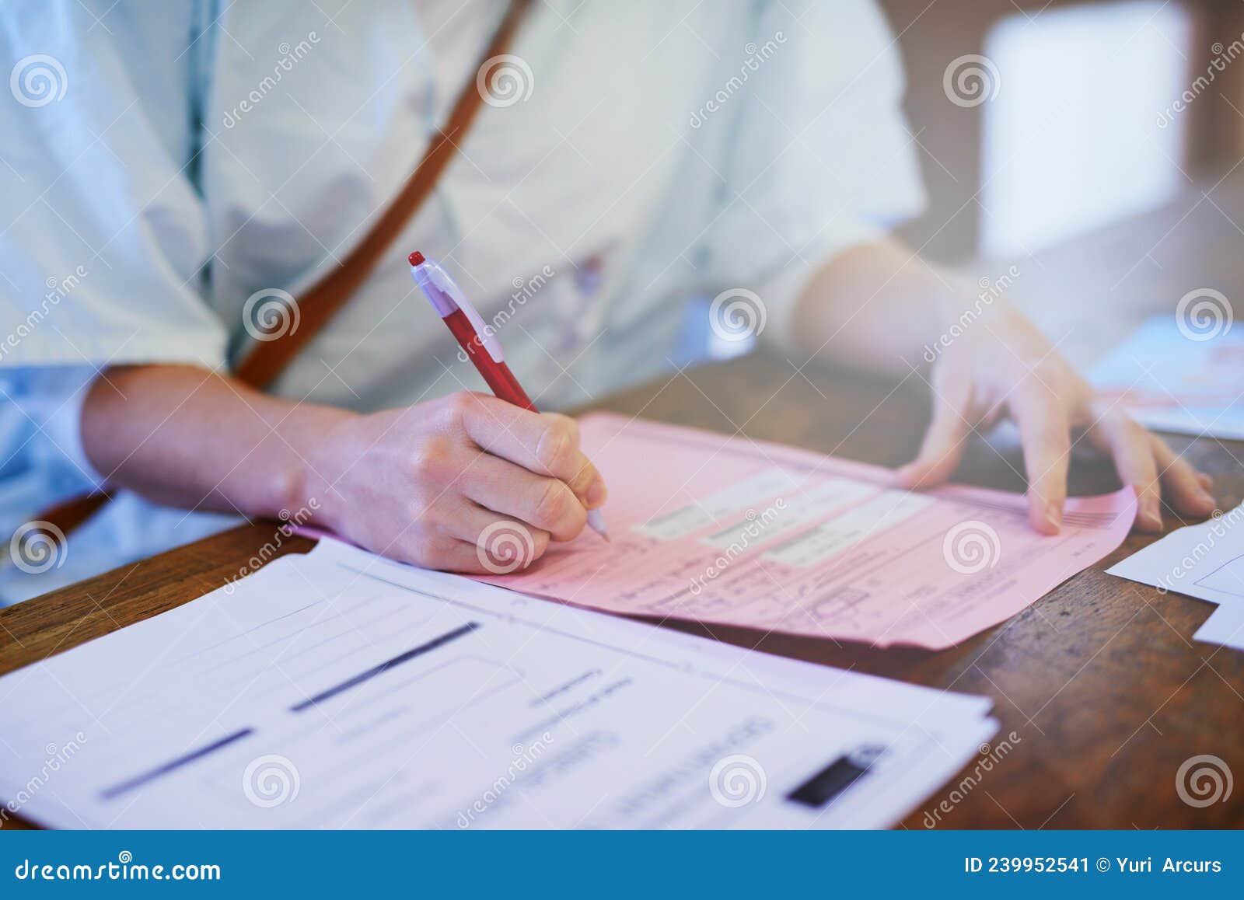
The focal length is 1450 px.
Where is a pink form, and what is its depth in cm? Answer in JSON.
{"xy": [808, 543], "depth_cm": 55.1}
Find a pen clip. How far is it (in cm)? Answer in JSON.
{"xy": [462, 304], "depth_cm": 54.7}
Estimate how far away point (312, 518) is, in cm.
58.6
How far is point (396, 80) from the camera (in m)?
0.719
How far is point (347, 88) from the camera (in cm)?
72.0
